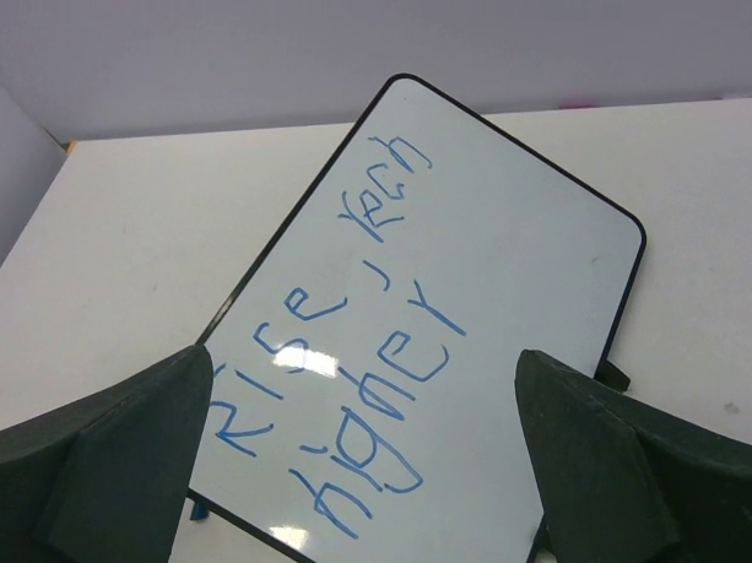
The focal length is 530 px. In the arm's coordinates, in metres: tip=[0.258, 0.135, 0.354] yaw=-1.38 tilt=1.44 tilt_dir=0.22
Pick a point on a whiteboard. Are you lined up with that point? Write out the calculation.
Whiteboard: at (519, 232)
Going straight down, the gripper lands at: (465, 526)
Gap right in the image: about 0.075 m
Gap up in the image: about 0.244 m
Image right, in the arm's axes = (cos(yaw), sin(yaw)) = (cos(-1.38), sin(-1.38)) = (0.190, -0.982)
Image up, in the arm's axes = (-sin(yaw), cos(yaw)) = (0.982, 0.190)
Move = gap right * image right + gap up * image up = 0.075 * (0.190, -0.982) + 0.244 * (0.982, 0.190) = (0.254, -0.027) m
Target = tip + move = (0.258, 0.135) + (0.254, -0.027) = (0.512, 0.108) m
Distance to move = sqrt(0.254^2 + (-0.027)^2) = 0.255 m
Lined up (within 0.02 m)? 0.255 >= 0.02, so no
